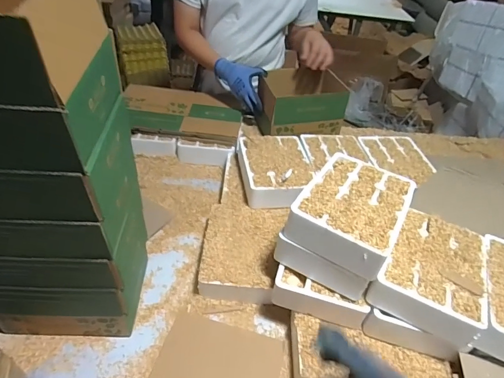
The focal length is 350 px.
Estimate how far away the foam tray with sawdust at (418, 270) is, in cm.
69.4
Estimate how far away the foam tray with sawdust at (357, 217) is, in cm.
69.6
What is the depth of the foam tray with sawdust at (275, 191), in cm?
98.7
